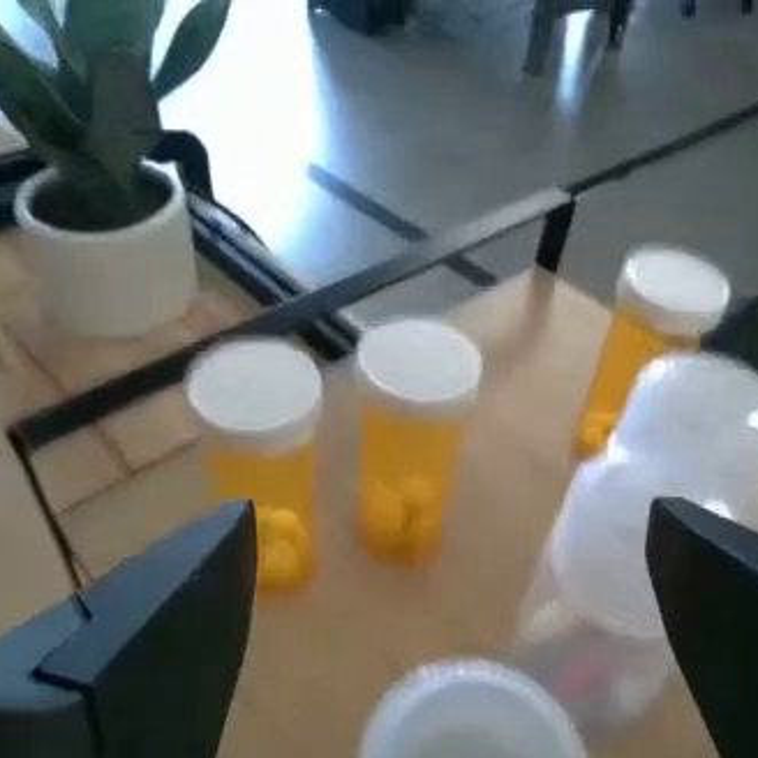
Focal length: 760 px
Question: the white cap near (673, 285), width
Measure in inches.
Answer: Around 1.0 inches across.

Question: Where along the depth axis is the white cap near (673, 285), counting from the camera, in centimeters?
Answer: Around 18.7 centimeters.

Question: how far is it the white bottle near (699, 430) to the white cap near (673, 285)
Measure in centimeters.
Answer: 4.9 centimeters

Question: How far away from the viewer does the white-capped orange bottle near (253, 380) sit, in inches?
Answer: 5.9 inches.

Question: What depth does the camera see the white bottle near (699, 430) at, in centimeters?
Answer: Close to 15.4 centimeters.

